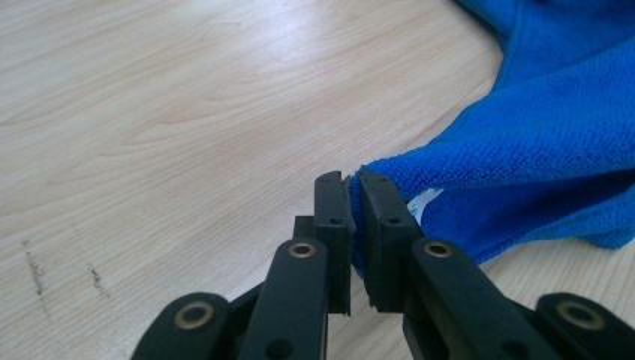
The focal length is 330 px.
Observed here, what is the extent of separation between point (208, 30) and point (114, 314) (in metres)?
0.188

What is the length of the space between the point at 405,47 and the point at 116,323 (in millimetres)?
230

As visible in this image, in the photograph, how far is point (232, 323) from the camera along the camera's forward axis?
60 millimetres

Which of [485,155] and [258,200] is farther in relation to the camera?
[258,200]

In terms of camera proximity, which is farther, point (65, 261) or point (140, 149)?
point (140, 149)

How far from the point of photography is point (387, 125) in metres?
0.192

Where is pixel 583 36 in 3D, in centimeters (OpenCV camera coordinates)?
(17.2, -9.3, 20.9)

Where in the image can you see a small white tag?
(423,203)

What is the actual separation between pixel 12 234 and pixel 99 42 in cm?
13.8

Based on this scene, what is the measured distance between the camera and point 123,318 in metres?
0.136

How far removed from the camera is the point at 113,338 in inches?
5.21

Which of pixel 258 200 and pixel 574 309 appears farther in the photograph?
pixel 258 200

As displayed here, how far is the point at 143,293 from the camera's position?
14.1 cm

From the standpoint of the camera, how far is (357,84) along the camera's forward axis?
207 mm

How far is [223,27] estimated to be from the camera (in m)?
0.232

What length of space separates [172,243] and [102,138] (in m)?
0.080

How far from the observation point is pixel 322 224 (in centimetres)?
7.9

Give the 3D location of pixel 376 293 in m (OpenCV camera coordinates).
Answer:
(0.014, 0.028, 0.080)
